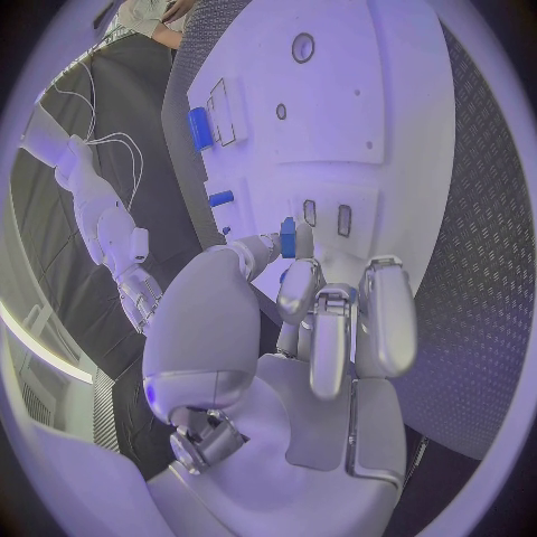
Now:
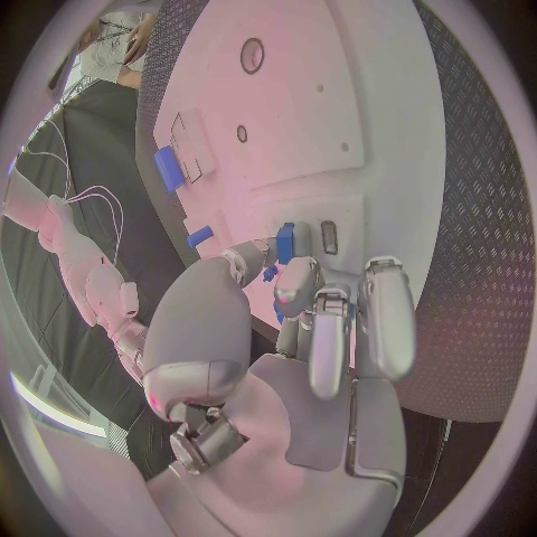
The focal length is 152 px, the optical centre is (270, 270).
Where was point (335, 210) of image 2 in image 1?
[352, 197]
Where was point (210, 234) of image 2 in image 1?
[231, 198]
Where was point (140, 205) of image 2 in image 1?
[158, 162]
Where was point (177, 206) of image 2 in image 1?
[199, 167]
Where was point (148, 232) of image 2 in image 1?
[162, 190]
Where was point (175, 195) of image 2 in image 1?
[199, 155]
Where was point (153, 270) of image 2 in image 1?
[162, 228]
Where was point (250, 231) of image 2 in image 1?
[271, 201]
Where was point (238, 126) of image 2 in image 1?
[279, 105]
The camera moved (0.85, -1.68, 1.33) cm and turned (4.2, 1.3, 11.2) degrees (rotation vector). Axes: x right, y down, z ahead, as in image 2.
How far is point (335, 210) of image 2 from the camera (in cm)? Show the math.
Same point in image 1: (352, 197)
Lens distortion: too large to triangulate
Estimated depth ≈ 9.5 cm
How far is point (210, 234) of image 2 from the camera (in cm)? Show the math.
Same point in image 1: (231, 198)
Lens distortion: too large to triangulate
Estimated depth ≈ 21.9 cm
